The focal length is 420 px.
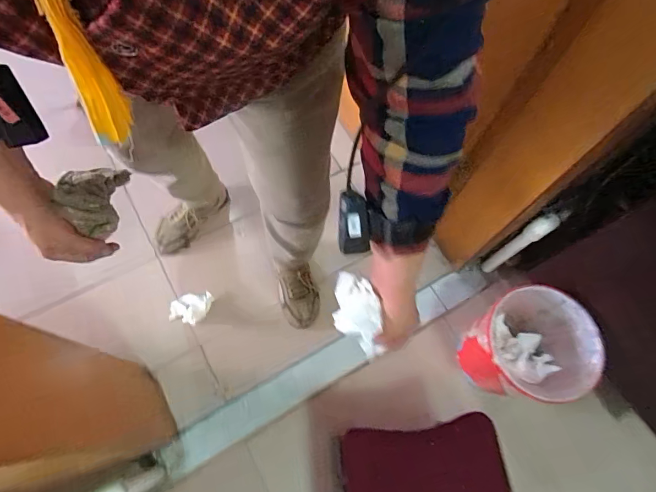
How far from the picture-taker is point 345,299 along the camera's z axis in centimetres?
54.5

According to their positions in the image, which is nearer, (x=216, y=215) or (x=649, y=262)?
(x=649, y=262)

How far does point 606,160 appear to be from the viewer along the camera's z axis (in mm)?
921

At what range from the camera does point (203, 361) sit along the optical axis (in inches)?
40.71

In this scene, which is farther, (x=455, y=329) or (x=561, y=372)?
(x=455, y=329)

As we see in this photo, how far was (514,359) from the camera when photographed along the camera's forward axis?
101.5cm

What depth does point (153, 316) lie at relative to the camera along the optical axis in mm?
1071

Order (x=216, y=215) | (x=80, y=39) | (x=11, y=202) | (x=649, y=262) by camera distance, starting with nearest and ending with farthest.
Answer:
(x=80, y=39) < (x=11, y=202) < (x=649, y=262) < (x=216, y=215)

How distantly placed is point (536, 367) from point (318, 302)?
54.4cm

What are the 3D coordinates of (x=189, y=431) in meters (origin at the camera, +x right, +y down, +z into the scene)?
(-0.324, 0.433, 0.972)

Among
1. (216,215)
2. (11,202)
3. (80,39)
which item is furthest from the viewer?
(216,215)

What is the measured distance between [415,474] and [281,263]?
21.95 inches

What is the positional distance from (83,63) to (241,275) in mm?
909

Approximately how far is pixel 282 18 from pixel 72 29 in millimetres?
120

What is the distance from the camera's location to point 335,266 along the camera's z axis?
43.32 inches

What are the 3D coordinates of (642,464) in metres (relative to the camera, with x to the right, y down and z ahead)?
(0.852, 0.591, 1.126)

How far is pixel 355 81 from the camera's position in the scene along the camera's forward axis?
0.362 metres

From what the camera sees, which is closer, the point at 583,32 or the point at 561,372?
the point at 583,32

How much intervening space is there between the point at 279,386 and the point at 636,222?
877 millimetres

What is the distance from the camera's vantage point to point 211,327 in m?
1.076

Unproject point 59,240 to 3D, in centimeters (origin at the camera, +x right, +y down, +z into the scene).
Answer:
(-30.3, -0.7, 46.9)

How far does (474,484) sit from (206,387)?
620mm

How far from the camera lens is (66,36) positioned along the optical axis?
24.2cm
